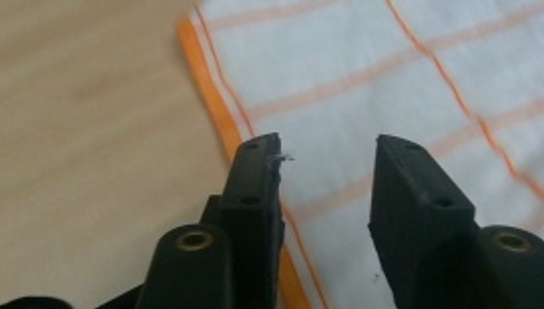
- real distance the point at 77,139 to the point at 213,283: 5.1 in
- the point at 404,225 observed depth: 3.2 in
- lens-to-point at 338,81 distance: 7.1 in
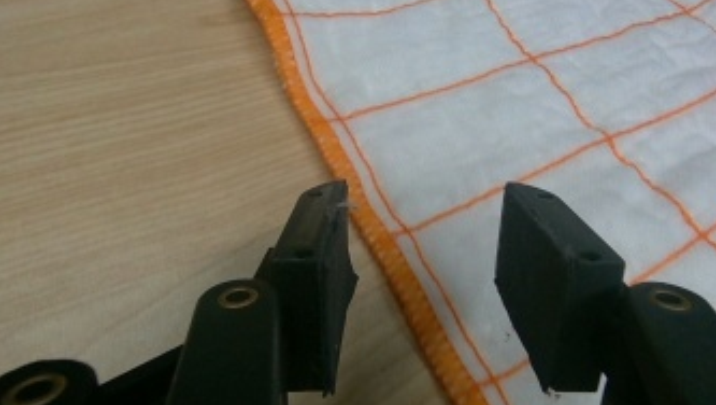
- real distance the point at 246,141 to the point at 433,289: 2.9 in
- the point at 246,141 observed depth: 5.9 in
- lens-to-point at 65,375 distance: 2.3 in
